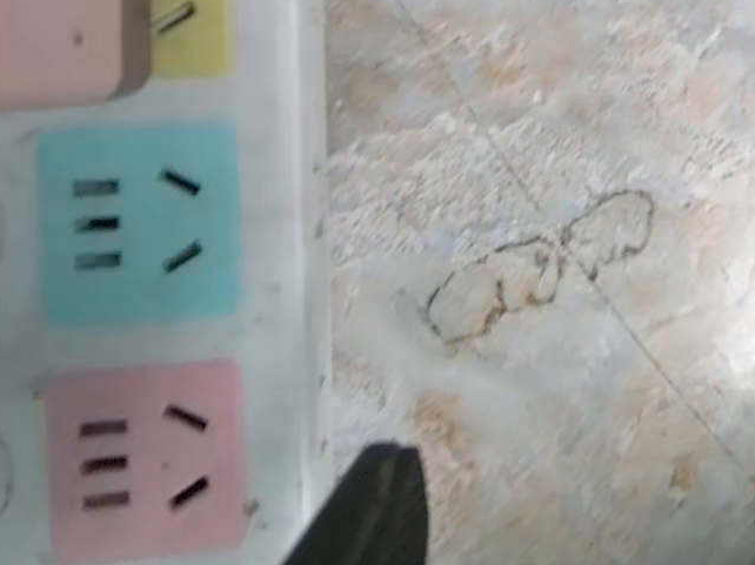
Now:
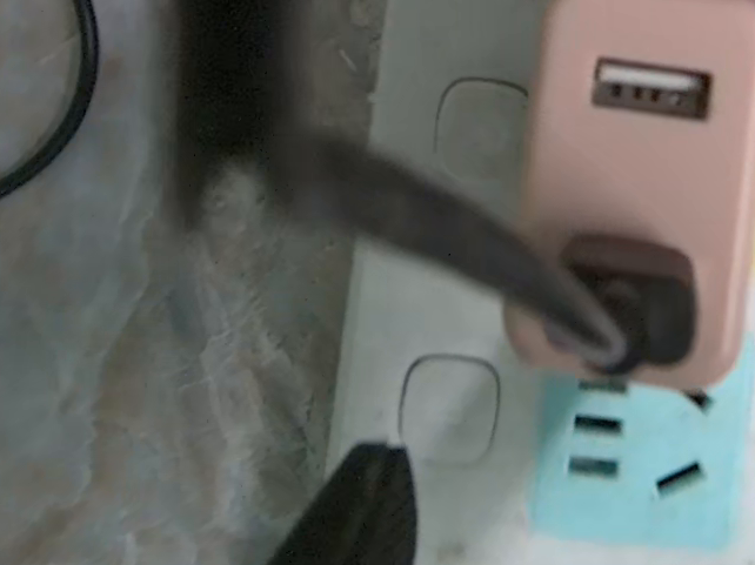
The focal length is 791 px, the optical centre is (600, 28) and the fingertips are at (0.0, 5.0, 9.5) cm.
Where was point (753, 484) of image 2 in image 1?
[251, 252]
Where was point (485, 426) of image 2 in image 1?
out of view
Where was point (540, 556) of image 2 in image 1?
[59, 344]
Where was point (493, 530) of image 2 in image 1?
[9, 328]
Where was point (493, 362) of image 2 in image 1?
out of view
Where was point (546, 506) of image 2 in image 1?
[57, 301]
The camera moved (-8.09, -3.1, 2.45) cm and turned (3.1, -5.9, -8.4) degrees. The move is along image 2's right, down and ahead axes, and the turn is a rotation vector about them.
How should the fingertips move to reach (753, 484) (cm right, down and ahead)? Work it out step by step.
In image 1: (251, 252)
Lens distortion: small
Without the rotation = (251, 252) rotated by (-3.1, 5.9, 8.4) degrees = (309, 242)
Disparity in x = 309 - 753 = -444 px
Pixels from centre = 309 - 600 = -291 px
Depth = (focal length * move right - pixels from centre * move ahead) / disparity = (791 * (-8.09) - (-291) * 2.45) / (-444) = (-6399.19 - (-712.95)) / (-444) = -5686.24 / (-444) = 12.8 cm
Right of the camera ~ 2.5 cm
Down from the camera ~ 6.9 cm
Offset = (right, down, depth) - fingertips = (2.5, 6.9, 12.8) - (0.0, 5.0, 9.5) = (2.5, 1.9, 3.3) cm
If I closed now, would that point be between the fingertips? no
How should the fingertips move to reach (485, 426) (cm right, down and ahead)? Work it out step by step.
In image 1: out of view, so can't triangulate
Depth ~ 12.6 cm
Right of the camera ~ -1.8 cm
Down from the camera ~ 5.9 cm
Offset = (right, down, depth) - fingertips = (-1.8, 5.9, 12.6) - (0.0, 5.0, 9.5) = (-1.8, 0.9, 3.1) cm
If I closed now, would that point be between the fingertips? no
